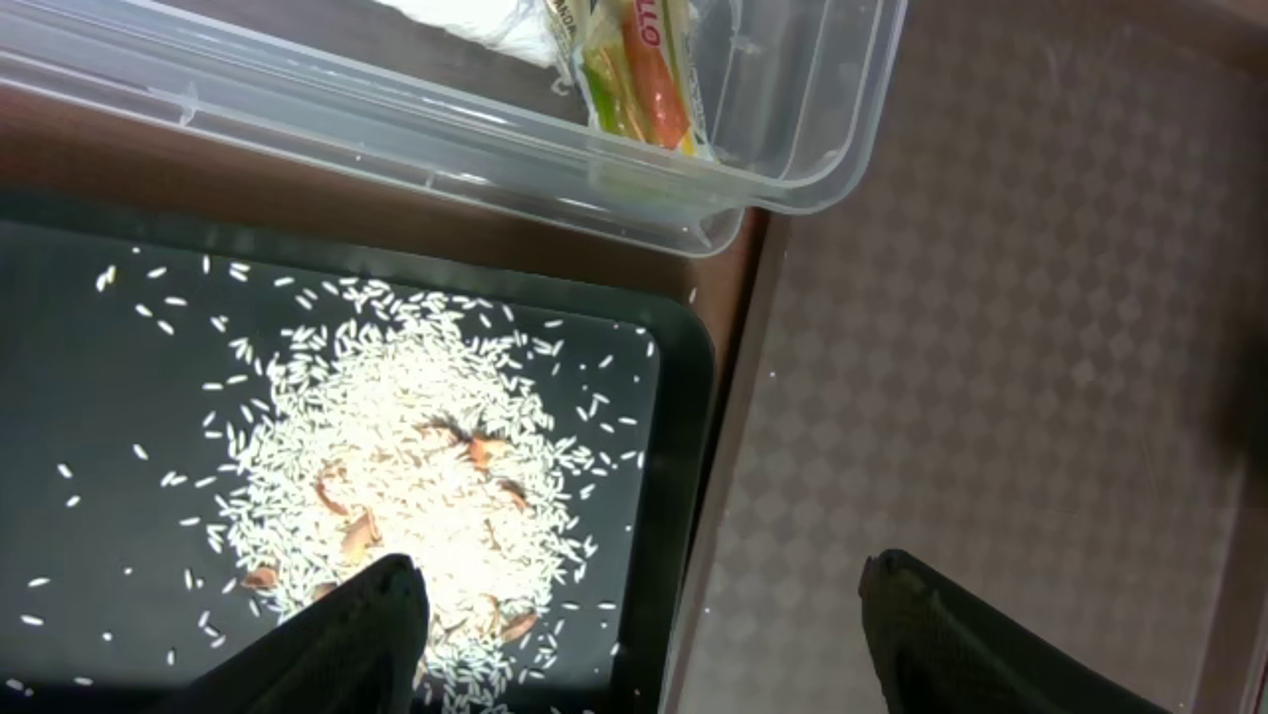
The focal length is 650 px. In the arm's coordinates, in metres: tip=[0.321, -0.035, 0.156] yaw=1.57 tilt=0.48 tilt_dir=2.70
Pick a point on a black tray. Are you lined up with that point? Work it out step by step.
Black tray: at (82, 348)
Where the gripper would land: (545, 434)
Offset right in the picture ≈ -0.159 m
Offset up in the picture ≈ 0.033 m
Picture right, in the arm's axes = (cos(yaw), sin(yaw)) = (cos(1.57), sin(1.57)) = (0.001, 1.000)
Picture up, in the arm's axes = (-sin(yaw), cos(yaw)) = (-1.000, 0.001)
Move = offset right × picture right + offset up × picture up = -0.159 × (0.001, 1.000) + 0.033 × (-1.000, 0.001) = (-0.033, -0.159) m
Goal = tip + move = (0.321, -0.035) + (-0.033, -0.159) = (0.288, -0.194) m
Length of the move = √((-0.033)² + (-0.159)²) = 0.162 m
Lined up (within 0.02 m)? 0.162 ≥ 0.02, so no
